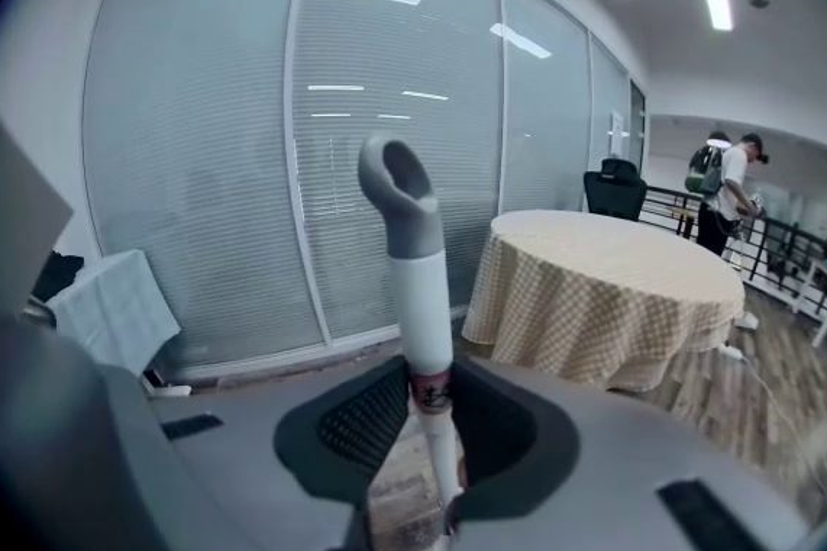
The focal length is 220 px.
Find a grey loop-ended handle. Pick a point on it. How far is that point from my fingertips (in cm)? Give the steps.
Where the fingertips would meet: pixel (420, 351), depth ≈ 10.7 cm
Grey loop-ended handle: pixel (410, 232), depth ≈ 7.7 cm
Ahead = object depth - fingertip depth = 7.7 - 10.7 = -3.0 cm
Right of the fingertips ≈ -0.1 cm
Down from the fingertips ≈ -5.9 cm
Distance = √(ahead² + right² + down²) = √((-3.0)² + (-0.1)² + (-5.9)²) = 6.6 cm
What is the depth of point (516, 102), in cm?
112.7
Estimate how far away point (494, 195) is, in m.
1.267
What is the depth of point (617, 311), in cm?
37.6
